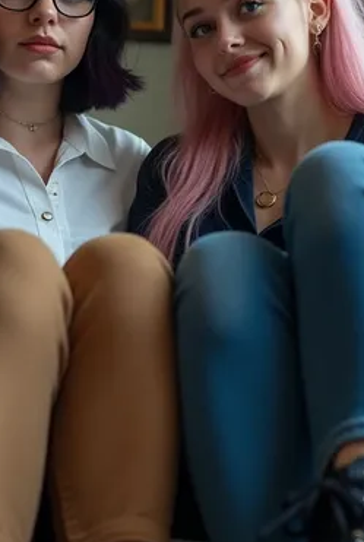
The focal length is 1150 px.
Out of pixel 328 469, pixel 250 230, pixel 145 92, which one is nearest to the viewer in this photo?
pixel 328 469

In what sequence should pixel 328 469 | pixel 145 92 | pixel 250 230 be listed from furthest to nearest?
pixel 145 92 > pixel 250 230 > pixel 328 469

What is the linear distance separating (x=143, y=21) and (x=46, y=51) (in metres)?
1.30

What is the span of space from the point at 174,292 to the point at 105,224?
0.53 metres

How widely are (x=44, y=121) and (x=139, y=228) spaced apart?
0.21m

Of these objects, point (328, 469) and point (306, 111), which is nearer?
point (328, 469)

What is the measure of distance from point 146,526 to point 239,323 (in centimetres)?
18

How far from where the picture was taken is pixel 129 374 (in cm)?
92

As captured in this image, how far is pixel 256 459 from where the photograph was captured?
34.9 inches

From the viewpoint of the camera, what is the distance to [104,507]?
0.88 meters

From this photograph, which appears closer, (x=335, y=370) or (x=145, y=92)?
(x=335, y=370)

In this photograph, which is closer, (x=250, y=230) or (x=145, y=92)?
(x=250, y=230)

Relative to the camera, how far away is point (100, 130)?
158cm

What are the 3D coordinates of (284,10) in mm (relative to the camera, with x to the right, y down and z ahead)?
(124, -317, 1423)

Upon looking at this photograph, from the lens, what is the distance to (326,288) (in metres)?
0.88

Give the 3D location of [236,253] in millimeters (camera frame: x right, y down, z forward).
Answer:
(46, -15, 977)

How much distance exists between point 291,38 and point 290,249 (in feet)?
1.75

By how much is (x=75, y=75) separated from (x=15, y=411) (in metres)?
0.82

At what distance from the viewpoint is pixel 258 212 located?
144 centimetres

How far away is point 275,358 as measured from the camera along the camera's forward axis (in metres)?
0.92

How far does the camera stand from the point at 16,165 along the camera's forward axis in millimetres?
1473

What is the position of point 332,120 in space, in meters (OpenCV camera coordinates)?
(0.19, -0.19, 1.45)

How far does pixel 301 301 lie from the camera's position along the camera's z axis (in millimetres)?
911
